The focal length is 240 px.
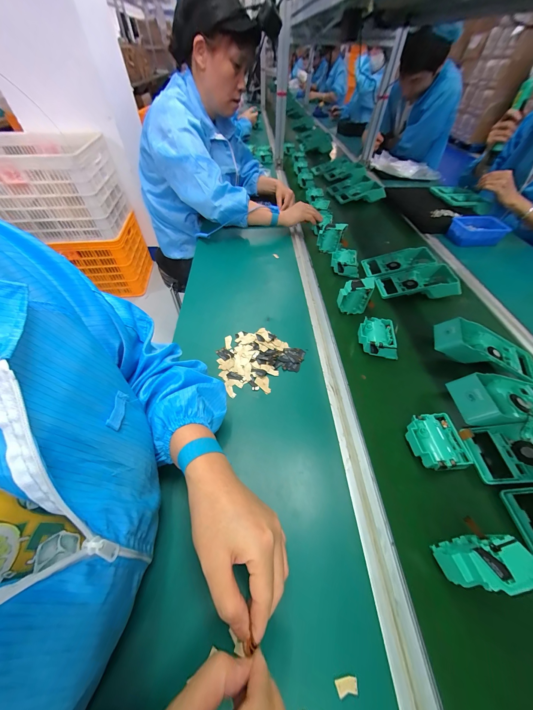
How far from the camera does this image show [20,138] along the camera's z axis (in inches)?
51.46

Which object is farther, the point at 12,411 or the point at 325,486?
the point at 325,486

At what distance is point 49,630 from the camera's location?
0.486 ft

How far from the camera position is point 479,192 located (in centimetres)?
94.0

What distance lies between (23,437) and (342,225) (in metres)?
0.779

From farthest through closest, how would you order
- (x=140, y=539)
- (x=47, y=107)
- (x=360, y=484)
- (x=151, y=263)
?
1. (x=151, y=263)
2. (x=47, y=107)
3. (x=360, y=484)
4. (x=140, y=539)

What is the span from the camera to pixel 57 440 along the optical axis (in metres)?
0.184

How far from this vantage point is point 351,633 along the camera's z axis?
0.840 feet

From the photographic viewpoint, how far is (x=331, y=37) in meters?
0.919

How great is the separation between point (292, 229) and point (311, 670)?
3.104 ft

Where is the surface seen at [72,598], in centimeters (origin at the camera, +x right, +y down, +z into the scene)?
(-13.1, 16.4, 16.1)

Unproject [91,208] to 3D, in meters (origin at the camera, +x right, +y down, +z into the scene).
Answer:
(-0.919, -0.766, 1.253)

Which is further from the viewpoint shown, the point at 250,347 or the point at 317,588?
the point at 250,347

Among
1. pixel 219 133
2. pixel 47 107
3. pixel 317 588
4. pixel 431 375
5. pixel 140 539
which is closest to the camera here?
pixel 140 539

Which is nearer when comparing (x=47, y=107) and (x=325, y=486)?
(x=325, y=486)

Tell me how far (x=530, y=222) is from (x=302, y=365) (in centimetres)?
114.2

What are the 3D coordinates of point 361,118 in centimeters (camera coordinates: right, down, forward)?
(77.3, -193.0, 194.7)

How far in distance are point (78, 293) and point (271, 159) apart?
141.4cm

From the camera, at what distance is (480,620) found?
27.0 cm

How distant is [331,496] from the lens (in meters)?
0.339

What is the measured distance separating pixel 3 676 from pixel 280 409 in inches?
13.41

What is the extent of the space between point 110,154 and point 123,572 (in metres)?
2.027

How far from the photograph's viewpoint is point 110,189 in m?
1.371
